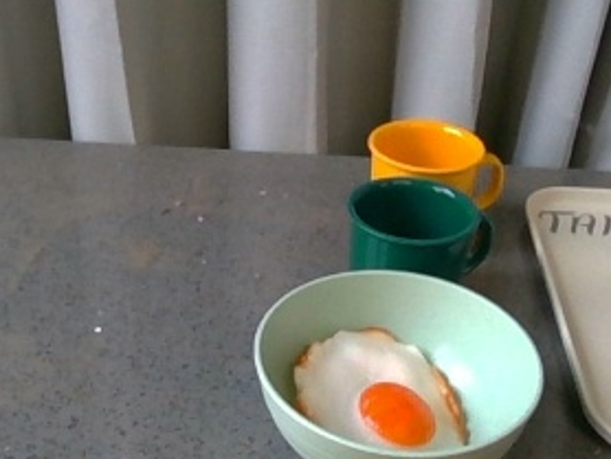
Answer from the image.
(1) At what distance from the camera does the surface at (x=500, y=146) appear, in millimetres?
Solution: 727 millimetres
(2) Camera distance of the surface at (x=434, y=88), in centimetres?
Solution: 67.0 centimetres
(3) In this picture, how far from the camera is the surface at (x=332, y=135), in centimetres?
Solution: 70.8 centimetres
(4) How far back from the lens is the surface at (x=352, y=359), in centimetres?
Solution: 43.1 centimetres
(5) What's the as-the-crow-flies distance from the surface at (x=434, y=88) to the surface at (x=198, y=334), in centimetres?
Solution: 29.0 centimetres
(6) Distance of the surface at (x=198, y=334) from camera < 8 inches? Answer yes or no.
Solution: no
